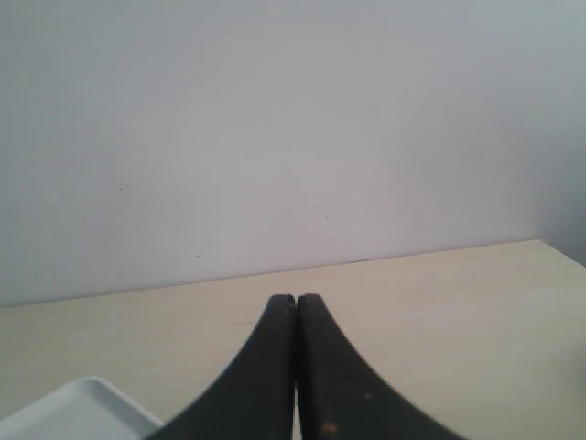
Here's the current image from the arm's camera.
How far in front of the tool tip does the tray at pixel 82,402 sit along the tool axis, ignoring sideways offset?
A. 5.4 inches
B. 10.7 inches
B.
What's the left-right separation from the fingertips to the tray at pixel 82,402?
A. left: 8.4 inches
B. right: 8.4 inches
A.
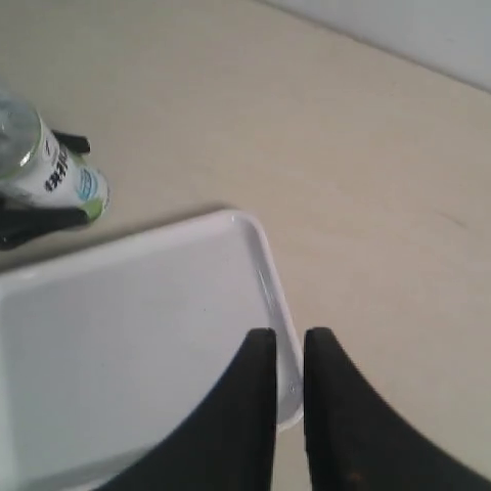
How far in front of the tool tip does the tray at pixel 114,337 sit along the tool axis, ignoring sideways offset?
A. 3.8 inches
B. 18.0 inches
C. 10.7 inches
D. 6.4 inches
C.
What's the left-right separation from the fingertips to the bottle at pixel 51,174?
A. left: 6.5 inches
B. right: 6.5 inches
A.
